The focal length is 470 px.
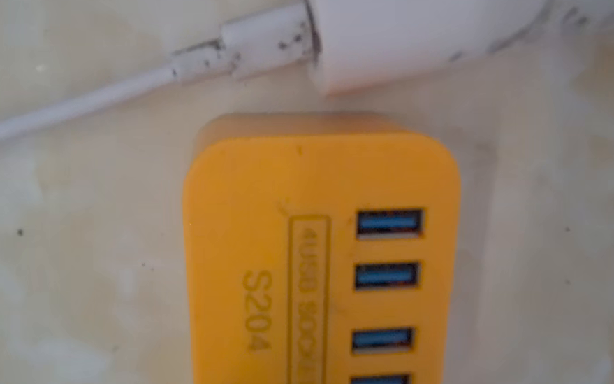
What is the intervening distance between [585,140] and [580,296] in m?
0.040

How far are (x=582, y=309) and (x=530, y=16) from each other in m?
0.078

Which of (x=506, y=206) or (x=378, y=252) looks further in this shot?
(x=506, y=206)

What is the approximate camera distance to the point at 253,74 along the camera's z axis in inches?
3.91

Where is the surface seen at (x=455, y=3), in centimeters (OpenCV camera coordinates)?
(2.7, -3.2, 9.1)

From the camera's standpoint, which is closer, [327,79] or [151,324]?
[327,79]

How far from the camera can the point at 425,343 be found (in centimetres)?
9.3

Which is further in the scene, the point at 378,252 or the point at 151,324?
the point at 151,324

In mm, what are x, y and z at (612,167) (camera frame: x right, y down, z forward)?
(75, -5, 122)

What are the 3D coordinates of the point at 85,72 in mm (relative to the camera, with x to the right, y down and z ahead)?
(-47, -23, 98)

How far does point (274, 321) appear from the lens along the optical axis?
0.087m

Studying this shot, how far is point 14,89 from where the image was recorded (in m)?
0.097

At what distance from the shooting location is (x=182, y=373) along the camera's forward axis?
118mm

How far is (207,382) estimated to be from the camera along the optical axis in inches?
3.42

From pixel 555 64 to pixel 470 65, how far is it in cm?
2.0

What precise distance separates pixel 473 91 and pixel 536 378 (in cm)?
7.9

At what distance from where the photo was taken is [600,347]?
0.443ft

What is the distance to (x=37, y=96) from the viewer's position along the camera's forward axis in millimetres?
98

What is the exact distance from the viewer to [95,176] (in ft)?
0.339

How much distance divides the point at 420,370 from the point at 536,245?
2.02 inches

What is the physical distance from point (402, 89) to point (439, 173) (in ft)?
0.096
